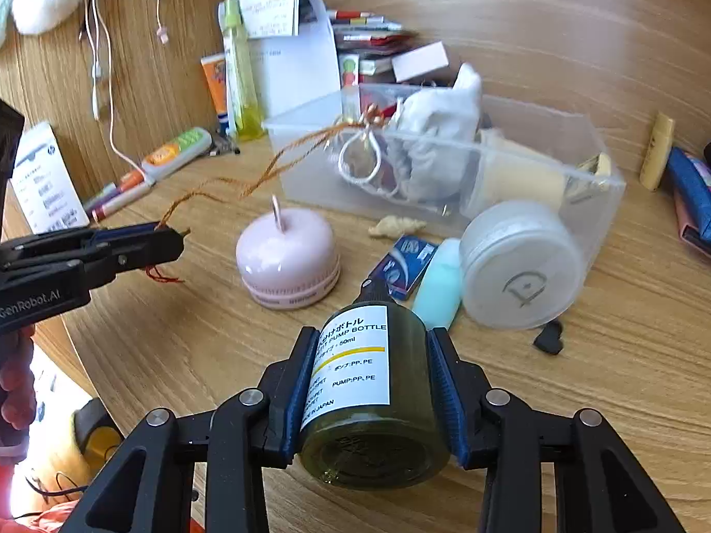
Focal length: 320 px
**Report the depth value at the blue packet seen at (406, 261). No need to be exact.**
Approximately 198 millimetres.

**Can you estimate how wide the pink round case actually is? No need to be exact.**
Around 61 millimetres across.

